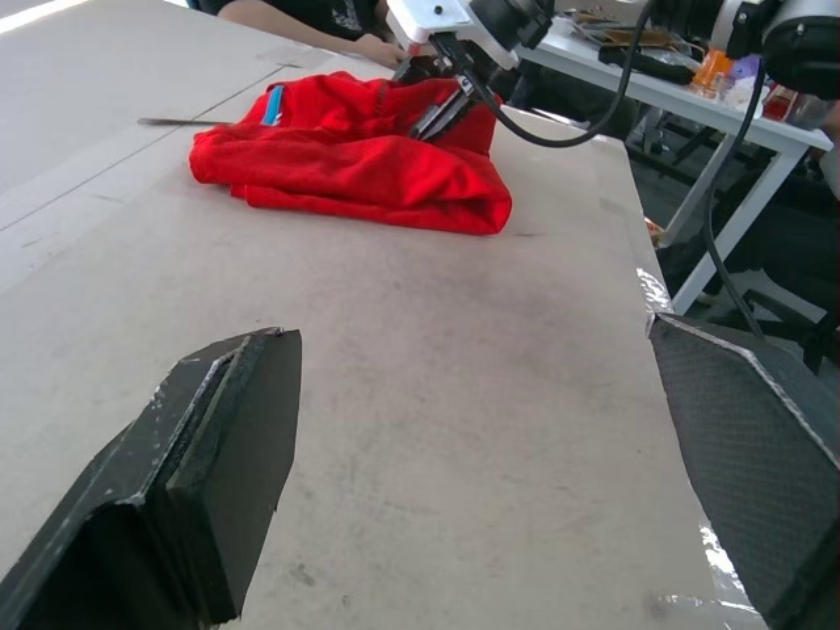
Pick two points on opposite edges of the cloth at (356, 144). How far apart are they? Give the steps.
True size ~ 20.4 cm
Edges: (213, 129), (488, 159)
Size in pixels = sqrt((488 - 213)**2 + (159 - 129)**2) = 277 px
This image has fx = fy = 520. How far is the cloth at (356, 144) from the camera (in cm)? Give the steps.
Depth = focal length * true size / size in pixels = 520 * 20.4 / 277 = 38.3 cm
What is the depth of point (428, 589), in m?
0.169
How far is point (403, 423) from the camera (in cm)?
22.2
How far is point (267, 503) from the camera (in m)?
0.078
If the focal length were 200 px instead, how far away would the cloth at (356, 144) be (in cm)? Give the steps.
Depth = focal length * true size / size in pixels = 200 * 20.4 / 277 = 14.7 cm
